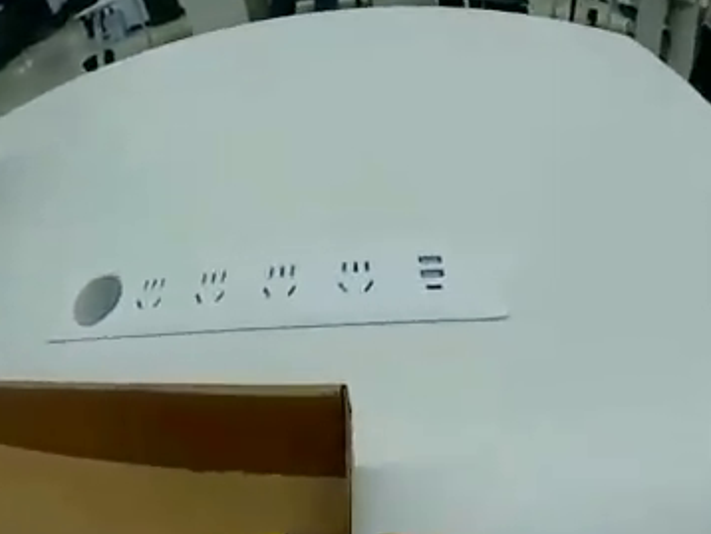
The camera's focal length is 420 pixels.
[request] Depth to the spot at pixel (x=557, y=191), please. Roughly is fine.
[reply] Roughly 27 centimetres
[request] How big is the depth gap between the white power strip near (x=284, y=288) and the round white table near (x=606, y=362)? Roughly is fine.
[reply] Roughly 4 centimetres
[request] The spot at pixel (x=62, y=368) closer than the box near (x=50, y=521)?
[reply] No
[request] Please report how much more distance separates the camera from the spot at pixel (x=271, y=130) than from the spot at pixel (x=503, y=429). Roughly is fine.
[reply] Roughly 18 centimetres
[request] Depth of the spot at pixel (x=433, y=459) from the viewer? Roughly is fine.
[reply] Roughly 16 centimetres
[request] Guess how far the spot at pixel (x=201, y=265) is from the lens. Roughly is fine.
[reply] Roughly 25 centimetres
